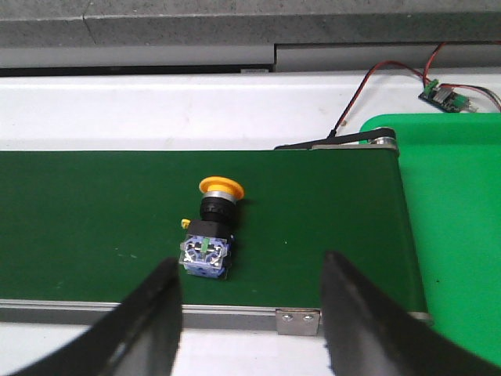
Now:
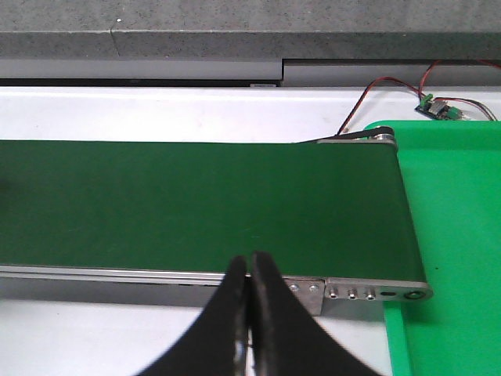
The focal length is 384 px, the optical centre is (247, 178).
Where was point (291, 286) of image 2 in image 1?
[284, 316]
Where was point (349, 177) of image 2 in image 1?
[346, 189]
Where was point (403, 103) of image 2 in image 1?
[406, 89]
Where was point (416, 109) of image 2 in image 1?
[419, 96]
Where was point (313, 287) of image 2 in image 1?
[308, 317]
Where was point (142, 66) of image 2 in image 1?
[121, 52]
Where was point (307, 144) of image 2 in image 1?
[301, 151]
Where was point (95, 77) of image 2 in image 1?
[71, 66]
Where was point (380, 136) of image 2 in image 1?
[381, 140]
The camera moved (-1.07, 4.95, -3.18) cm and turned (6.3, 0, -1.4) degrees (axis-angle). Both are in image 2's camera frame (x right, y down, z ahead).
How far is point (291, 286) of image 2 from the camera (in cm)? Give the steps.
Same point in image 1: (284, 316)
Lens distortion: small
Without the rotation = (284, 316) rotated by (-6.3, 0, 1.4) degrees = (282, 367)
Shift in y = 367 - 286 = 81 px
Pixels from centre = 367 - 178 = 189 px
Depth = (focal length * move down - pixels from centre * move ahead) / shift = (384 * 4.95 - 189 * (-3.18)) / 81 = (1900.8 - (-601.02)) / 81 = 2501.82 / 81 = 30.9 cm
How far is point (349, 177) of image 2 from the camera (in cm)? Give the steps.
Same point in image 1: (346, 189)
Lens distortion: small
Without the rotation = (346, 189) rotated by (-6.3, 0, 1.4) degrees = (346, 234)
Shift in y = 234 - 177 = 57 px
Pixels from centre = 234 - 178 = 56 px
Depth = (focal length * move down - pixels from centre * move ahead) / shift = (384 * 4.95 - 56 * (-3.18)) / 57 = (1900.8 - (-178.08)) / 57 = 2078.88 / 57 = 36.5 cm
